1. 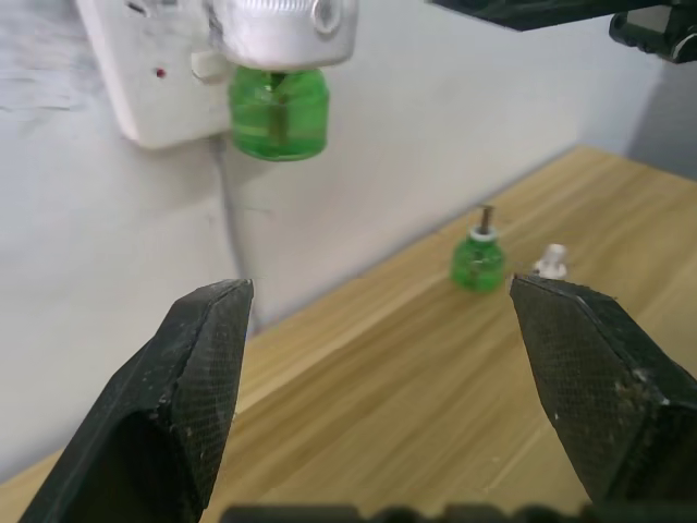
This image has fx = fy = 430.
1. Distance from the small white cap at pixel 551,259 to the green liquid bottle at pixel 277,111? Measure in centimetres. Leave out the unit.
28.3
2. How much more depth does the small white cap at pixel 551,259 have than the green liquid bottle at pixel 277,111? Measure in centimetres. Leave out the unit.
19.5
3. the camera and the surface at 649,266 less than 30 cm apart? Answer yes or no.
No.
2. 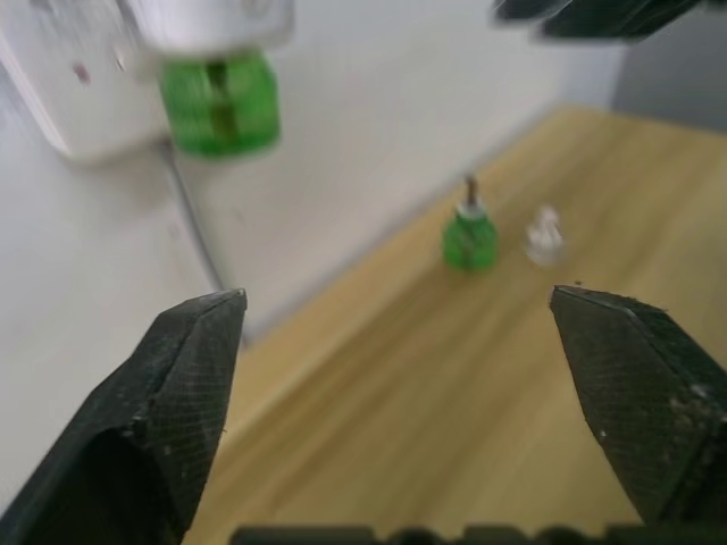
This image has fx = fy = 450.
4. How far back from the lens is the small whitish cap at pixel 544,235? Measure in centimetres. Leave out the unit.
35.4
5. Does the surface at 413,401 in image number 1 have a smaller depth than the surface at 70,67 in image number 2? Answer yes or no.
No.
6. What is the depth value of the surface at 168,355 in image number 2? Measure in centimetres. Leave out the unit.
6.7
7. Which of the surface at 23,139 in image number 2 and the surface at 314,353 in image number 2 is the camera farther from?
surface at 314,353 in image number 2
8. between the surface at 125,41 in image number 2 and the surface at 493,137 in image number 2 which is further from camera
surface at 493,137 in image number 2
